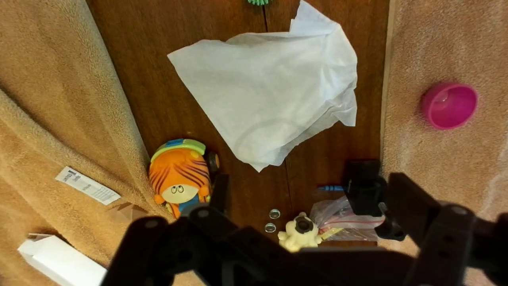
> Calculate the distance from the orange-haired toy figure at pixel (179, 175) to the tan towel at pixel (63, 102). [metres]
0.173
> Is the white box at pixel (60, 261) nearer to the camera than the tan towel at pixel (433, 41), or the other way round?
tan towel
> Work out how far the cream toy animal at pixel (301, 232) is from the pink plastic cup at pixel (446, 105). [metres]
0.265
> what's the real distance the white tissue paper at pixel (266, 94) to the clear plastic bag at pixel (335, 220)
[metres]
0.210
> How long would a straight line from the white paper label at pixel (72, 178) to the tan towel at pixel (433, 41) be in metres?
0.504
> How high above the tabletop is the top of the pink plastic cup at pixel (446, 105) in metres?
0.038
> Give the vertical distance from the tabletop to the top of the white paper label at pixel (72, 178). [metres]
0.022
